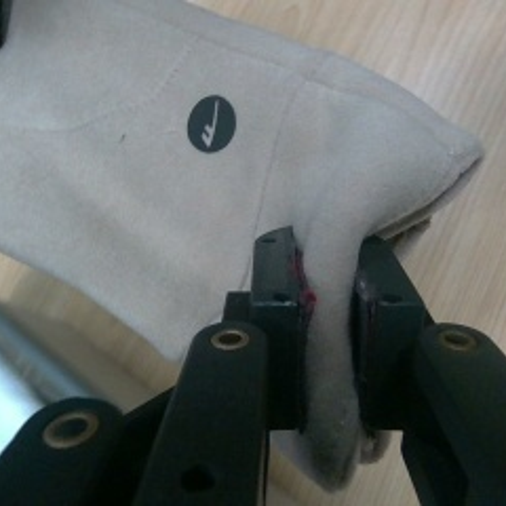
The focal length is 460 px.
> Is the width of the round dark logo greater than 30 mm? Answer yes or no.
No
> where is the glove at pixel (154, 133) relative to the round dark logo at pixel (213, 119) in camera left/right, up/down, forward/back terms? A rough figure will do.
Left by 18 mm, then down by 4 mm, then forward by 3 mm
